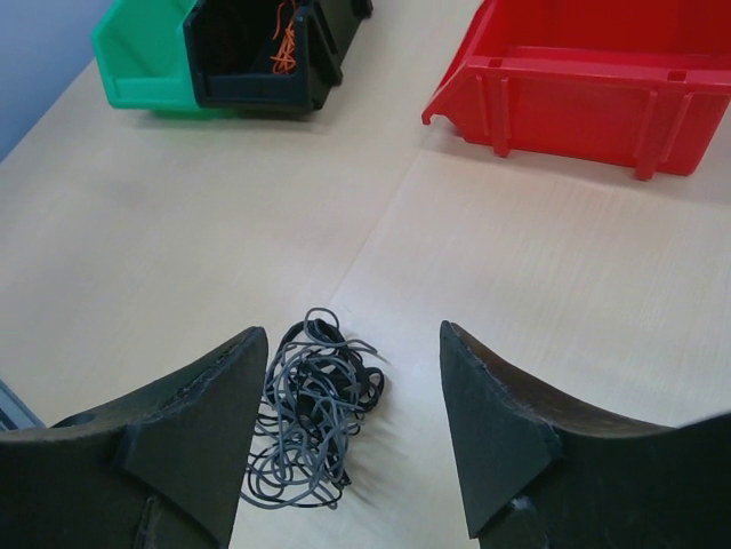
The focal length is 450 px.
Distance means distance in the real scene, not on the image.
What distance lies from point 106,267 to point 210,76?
7.50 inches

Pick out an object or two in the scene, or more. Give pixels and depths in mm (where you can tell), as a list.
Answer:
- red bin (594, 103): 245 mm
- green bin (143, 57): 452 mm
- black bin (246, 74)

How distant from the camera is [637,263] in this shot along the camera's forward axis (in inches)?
10.06

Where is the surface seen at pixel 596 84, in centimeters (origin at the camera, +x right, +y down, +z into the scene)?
(11.9, -10.0, 23.1)

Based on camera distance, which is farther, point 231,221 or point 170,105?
point 170,105

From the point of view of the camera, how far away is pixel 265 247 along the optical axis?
348 millimetres

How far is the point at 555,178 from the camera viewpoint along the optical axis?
0.296m

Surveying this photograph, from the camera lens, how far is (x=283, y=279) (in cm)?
33.0

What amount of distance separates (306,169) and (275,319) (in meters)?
0.131

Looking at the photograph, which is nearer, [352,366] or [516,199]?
[352,366]

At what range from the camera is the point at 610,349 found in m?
0.241

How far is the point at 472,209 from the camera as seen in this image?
1.002ft

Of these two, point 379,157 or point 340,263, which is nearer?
point 340,263

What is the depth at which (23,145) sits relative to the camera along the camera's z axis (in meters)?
0.539

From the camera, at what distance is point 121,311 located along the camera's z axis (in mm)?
367

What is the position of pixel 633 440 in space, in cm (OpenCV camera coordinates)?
(2.5, 1.5, 4.2)

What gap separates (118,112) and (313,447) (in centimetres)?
46.0

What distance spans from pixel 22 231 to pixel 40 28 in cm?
29.6
